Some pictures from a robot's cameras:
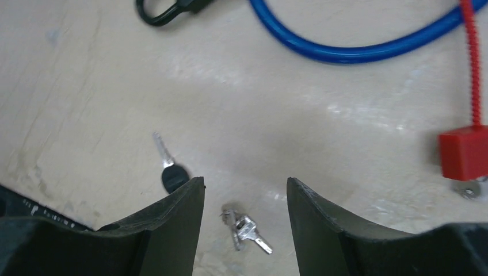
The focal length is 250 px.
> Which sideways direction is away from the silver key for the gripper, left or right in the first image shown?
Right
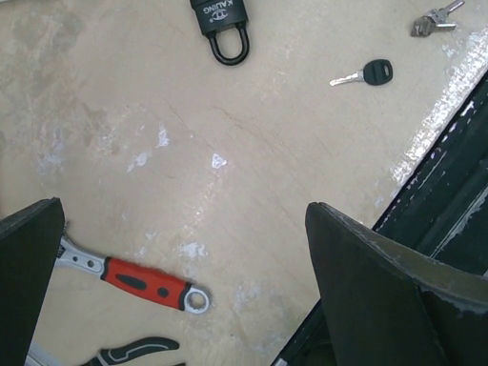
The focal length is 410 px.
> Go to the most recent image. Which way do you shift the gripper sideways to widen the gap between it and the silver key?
Left
